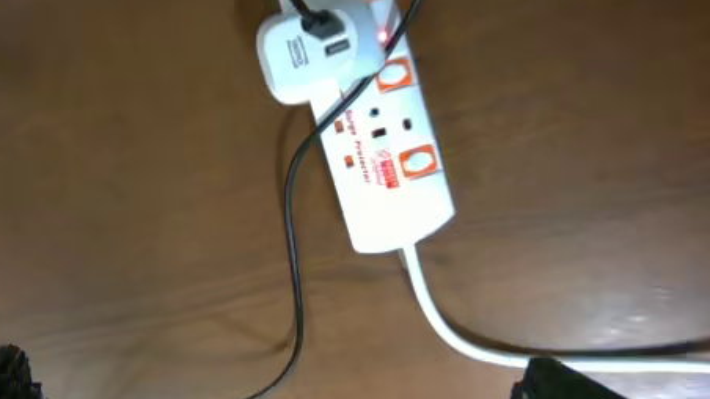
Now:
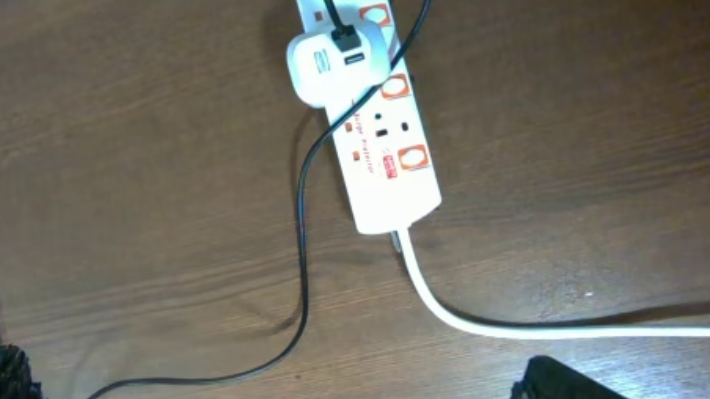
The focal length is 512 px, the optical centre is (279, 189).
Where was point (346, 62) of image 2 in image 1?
[327, 52]
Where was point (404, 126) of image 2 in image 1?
[406, 123]
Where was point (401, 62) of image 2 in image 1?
[401, 42]
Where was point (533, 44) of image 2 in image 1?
[572, 10]
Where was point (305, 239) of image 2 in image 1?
[297, 253]
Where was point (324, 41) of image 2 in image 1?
[298, 28]
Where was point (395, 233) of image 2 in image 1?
[399, 250]
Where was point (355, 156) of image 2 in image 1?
[348, 161]
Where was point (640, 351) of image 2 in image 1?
[702, 384]
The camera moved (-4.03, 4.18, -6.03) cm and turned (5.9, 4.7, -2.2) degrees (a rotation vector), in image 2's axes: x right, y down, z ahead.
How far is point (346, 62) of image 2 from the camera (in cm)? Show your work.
Same point in image 1: (327, 52)
Lens distortion: small
Corrected for the turn = (327, 52) rotated by (-5.9, -4.7, 2.2) degrees = (288, 109)
Disparity in x = 288 - 346 = -58 px
Pixels from centre = 288 - 279 = 9 px
Depth = (focal length × move right - pixels from centre × move ahead) / disparity = (512 × (-4.03) - 9 × (-6.03)) / (-58) = (-2063.36 - (-54.27)) / (-58) = -2009.09 / (-58) = 34.6 cm
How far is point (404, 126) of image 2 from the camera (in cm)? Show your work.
Same point in image 1: (406, 123)
Lens distortion: small
Corrected for the turn = (406, 123) rotated by (-5.9, -4.7, 2.2) degrees = (363, 181)
Disparity in y = 181 - 126 = 55 px
Pixels from centre = 181 - 189 = -8 px
Depth = (focal length × move down - pixels from centre × move ahead) / disparity = (512 × 4.18 - (-8) × (-6.03)) / 55 = (2140.16 - 48.24) / 55 = 2091.92 / 55 = 38.0 cm
